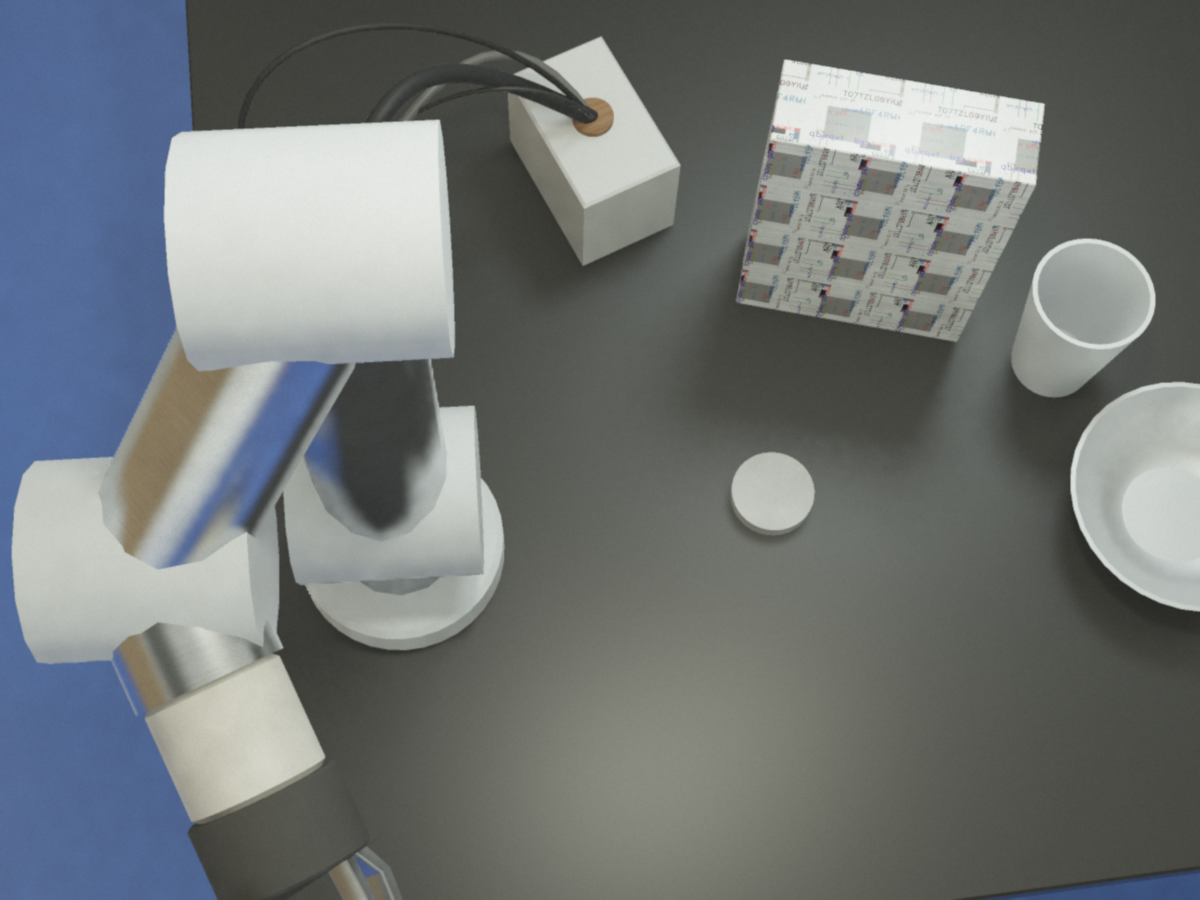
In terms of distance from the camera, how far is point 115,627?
84.1 centimetres

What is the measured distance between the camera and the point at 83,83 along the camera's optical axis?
2198 millimetres

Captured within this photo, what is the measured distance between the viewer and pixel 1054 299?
1199mm

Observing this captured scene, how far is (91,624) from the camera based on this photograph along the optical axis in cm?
83.9

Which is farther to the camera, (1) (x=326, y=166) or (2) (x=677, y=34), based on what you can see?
(2) (x=677, y=34)

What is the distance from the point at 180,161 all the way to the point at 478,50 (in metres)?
0.628

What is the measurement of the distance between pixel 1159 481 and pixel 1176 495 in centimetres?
1.5

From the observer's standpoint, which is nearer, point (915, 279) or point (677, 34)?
point (915, 279)

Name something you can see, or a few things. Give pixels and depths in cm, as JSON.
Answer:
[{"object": "cup", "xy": [1083, 309], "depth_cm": 120.2}, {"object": "cap", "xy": [772, 493], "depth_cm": 117.3}]

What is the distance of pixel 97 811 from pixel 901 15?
1189 mm

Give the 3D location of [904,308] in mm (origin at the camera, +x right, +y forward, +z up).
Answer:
(211, 1197, 98)

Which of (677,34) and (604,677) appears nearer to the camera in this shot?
(604,677)

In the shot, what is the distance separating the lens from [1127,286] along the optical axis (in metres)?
1.152

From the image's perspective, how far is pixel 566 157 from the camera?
1178 millimetres

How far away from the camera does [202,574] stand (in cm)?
83.3

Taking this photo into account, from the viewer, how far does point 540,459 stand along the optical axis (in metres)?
1.191

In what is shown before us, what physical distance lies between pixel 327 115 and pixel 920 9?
0.461m

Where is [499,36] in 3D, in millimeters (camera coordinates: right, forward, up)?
(-77, 1315, 315)
